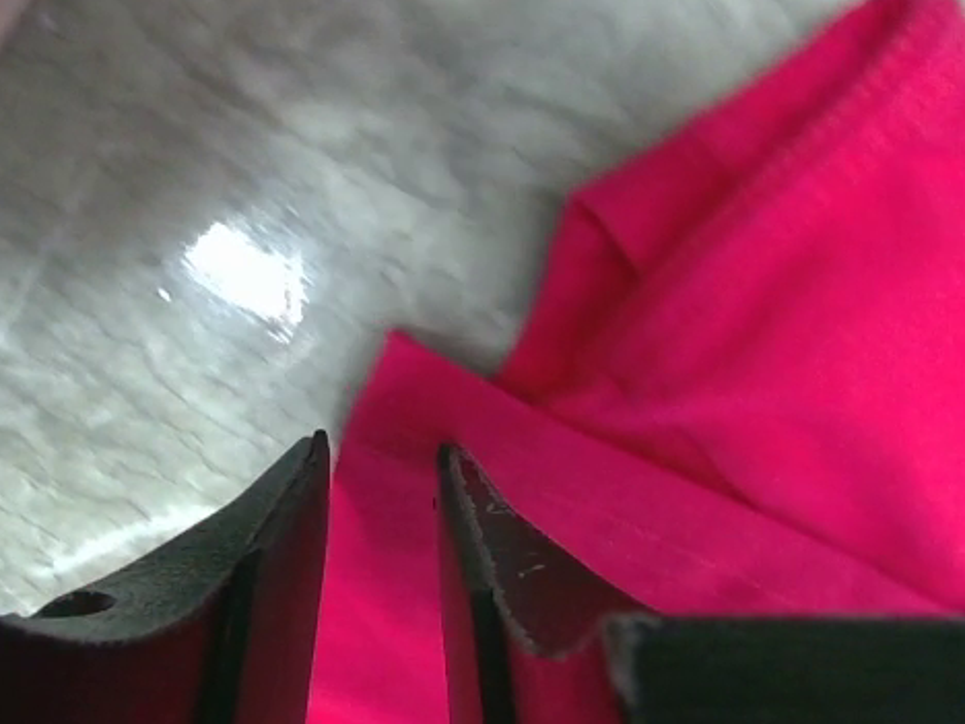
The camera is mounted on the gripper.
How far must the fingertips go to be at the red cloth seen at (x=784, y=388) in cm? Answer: 7.4
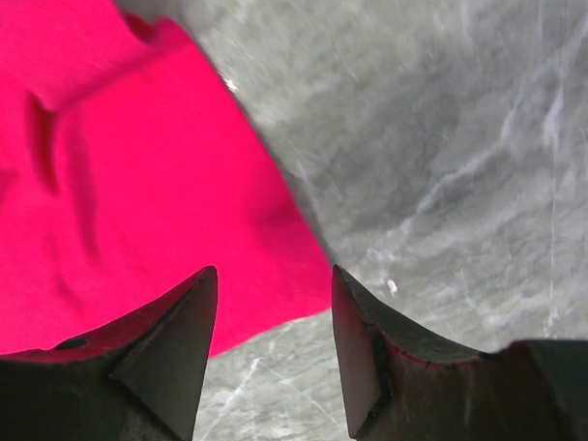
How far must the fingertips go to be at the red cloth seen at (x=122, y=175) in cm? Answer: 8.2
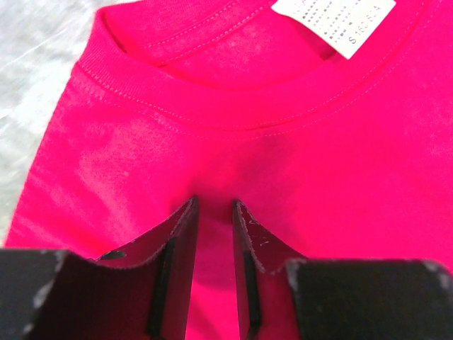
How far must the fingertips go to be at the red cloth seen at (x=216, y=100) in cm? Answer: 5.4
